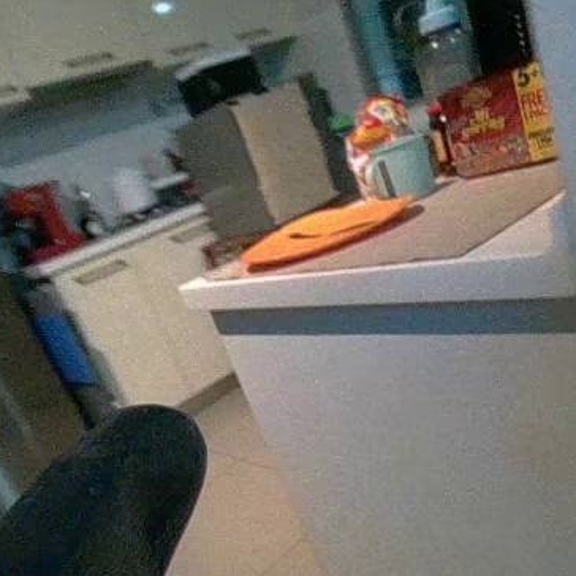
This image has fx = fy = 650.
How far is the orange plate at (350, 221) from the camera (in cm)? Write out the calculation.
Real size ≈ 21.4 cm
Opposite edges: (241, 258), (412, 201)
Size in pixels = sqrt((412 - 241)^2 + (258 - 201)^2) = 180 px
Distance = focal length * real size / size in pixels = 650 * 21.4 / 180 = 77.3 cm
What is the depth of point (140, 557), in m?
0.081
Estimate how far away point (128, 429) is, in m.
0.086
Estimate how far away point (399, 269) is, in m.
0.555
